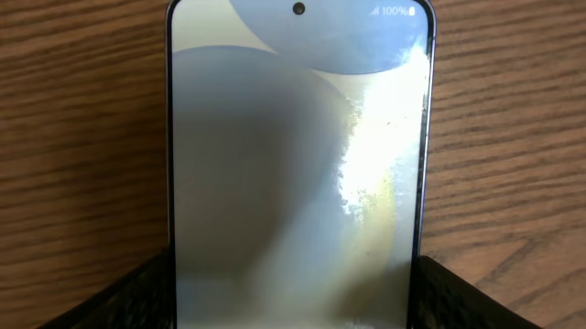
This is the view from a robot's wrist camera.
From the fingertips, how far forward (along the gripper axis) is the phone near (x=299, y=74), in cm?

1.2

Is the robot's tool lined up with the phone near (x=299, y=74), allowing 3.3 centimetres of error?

no

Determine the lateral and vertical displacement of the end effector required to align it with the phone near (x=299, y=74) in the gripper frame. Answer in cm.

right by 0.3 / up by 5.9

